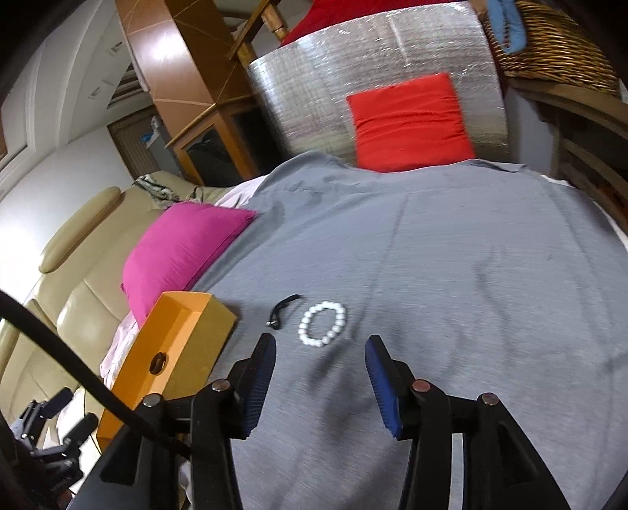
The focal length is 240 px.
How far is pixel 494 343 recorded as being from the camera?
0.193m

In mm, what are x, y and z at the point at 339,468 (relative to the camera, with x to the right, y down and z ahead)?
(20, 173, 167)

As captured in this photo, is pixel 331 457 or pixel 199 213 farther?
pixel 199 213

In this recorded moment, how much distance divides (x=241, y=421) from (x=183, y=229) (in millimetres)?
588

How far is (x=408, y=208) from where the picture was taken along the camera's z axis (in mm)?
435

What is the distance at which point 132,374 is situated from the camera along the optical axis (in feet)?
1.126

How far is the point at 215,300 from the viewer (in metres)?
0.335

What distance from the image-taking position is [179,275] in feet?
1.561

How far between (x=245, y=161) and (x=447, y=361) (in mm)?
1028

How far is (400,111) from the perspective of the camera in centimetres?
64.5

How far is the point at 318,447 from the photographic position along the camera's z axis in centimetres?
18.9

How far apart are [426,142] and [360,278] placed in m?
0.572

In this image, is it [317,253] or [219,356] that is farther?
[317,253]

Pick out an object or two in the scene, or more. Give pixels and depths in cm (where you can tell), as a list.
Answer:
- black clasp band [275, 312]
- orange box [212, 330]: 32.6 cm
- white bead bracelet [323, 324]

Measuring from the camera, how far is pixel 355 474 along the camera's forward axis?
0.158 metres

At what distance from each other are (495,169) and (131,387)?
3.199 ft

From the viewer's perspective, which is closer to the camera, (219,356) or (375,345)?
(375,345)

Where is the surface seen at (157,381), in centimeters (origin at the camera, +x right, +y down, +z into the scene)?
(-29.7, 19.4, 34.3)
